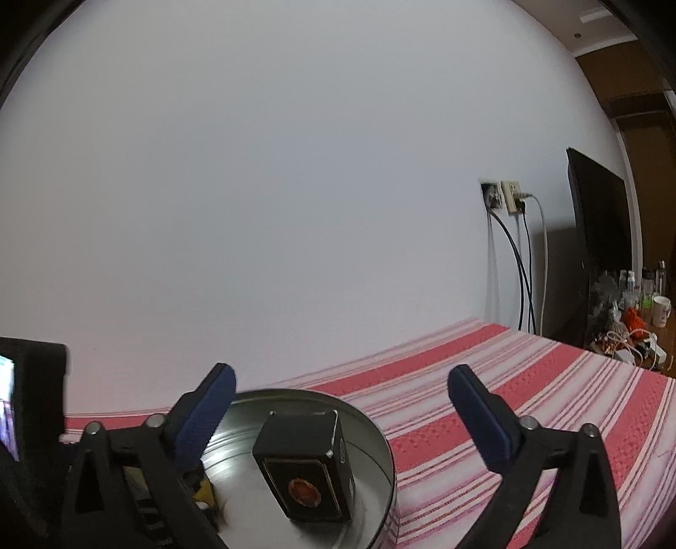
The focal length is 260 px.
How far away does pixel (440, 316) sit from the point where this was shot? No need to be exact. 55 cm
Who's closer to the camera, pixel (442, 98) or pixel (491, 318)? pixel (442, 98)
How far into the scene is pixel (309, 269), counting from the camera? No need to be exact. 45 cm
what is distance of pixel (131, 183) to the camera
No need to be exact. 33 cm
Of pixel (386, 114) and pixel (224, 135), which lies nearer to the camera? pixel (224, 135)
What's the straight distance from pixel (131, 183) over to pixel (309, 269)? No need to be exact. 37 cm
